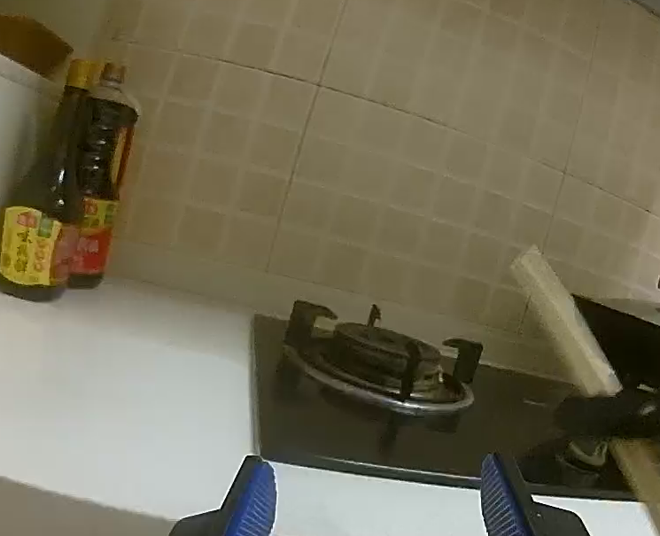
| line length the surface at (233,212) to the surface at (529,141) | 0.505 meters |
| the surface at (174,301) or the surface at (166,463) in front | the surface at (166,463) |
| the surface at (529,141) camera distance | 0.876 meters |
| larger camera distance the surface at (370,391) or the surface at (41,479) | the surface at (370,391) |
| distance camera to the surface at (495,139) | 0.867 meters |
| the surface at (233,212) camera distance | 0.822 meters |
| point-to-point distance the surface at (370,391)–the surface at (166,463) | 0.255 meters |
| the surface at (174,301) ↔ the surface at (41,479) distance | 0.486 meters |
